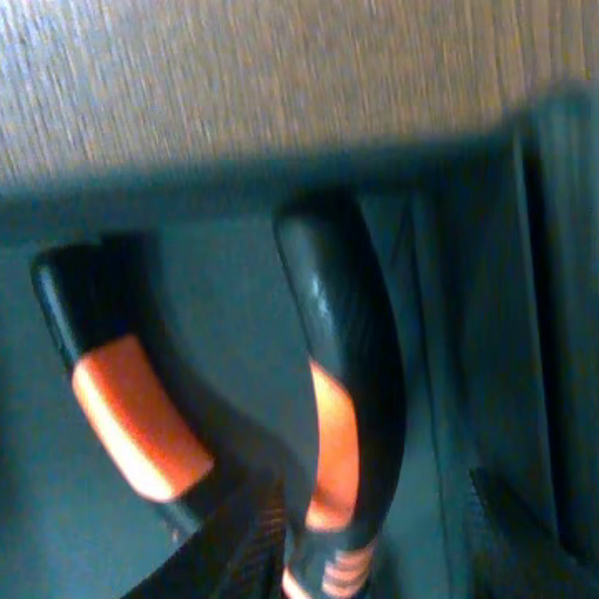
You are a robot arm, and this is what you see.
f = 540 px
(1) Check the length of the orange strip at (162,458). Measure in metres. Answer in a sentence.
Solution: In the real world, the longest dimension of the orange strip at (162,458) is about 0.042 metres.
